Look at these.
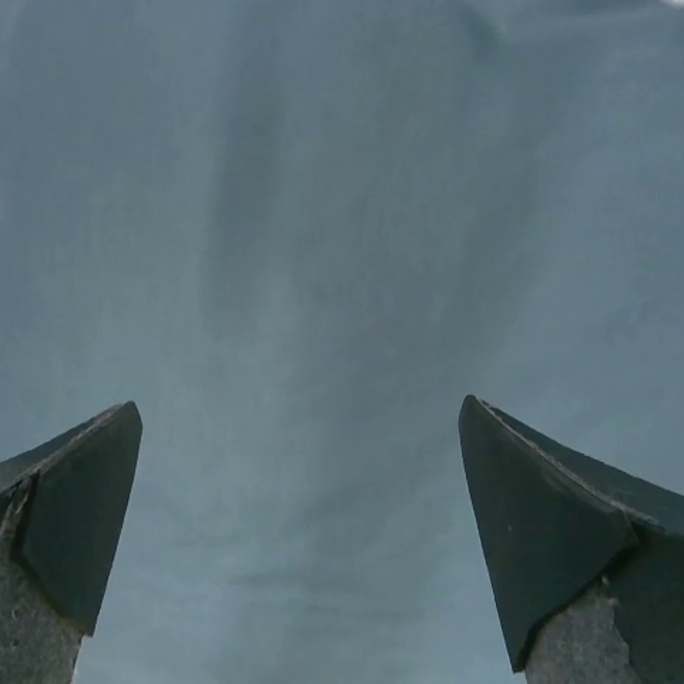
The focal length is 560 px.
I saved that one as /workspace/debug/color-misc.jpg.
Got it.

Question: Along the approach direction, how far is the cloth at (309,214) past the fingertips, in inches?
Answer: 6.0 inches

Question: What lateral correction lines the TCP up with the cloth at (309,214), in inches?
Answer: Right: 0.2 inches

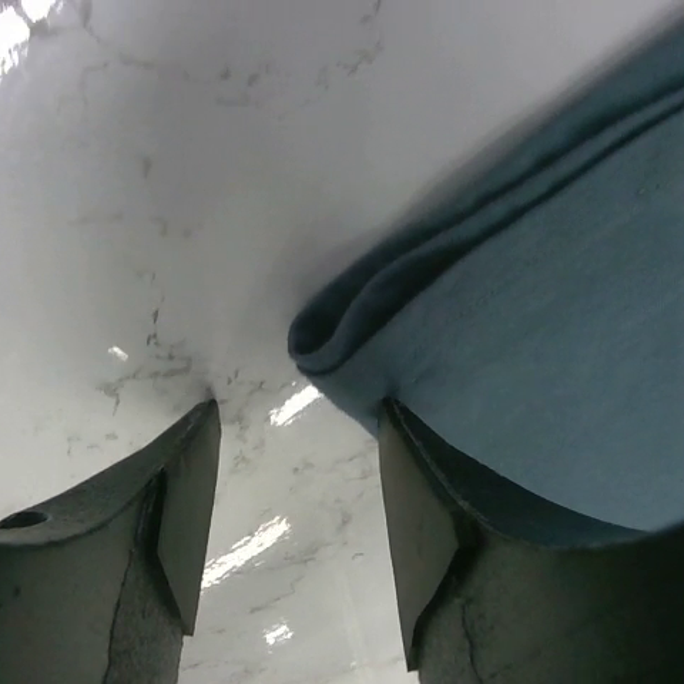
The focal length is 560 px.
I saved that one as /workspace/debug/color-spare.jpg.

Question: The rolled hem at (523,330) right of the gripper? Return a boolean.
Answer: True

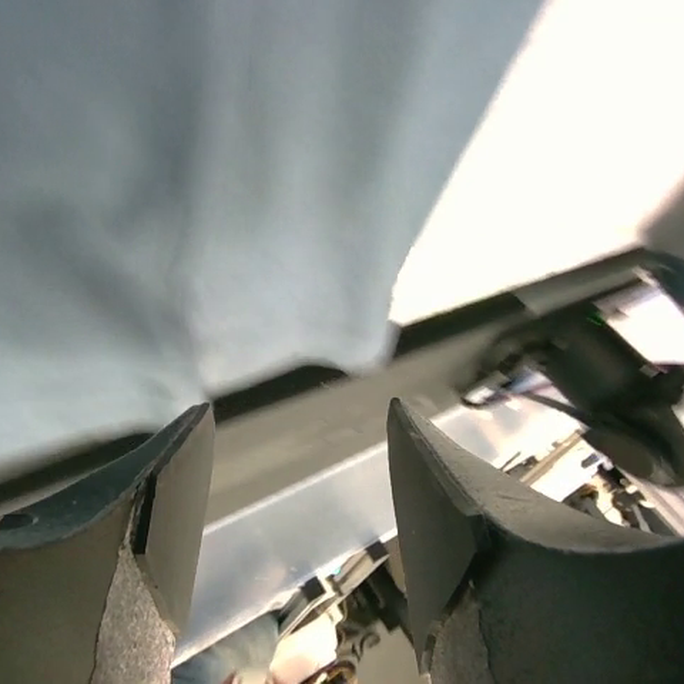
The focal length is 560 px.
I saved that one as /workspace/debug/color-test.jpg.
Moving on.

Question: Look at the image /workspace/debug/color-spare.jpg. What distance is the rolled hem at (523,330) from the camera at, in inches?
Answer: 5.9 inches

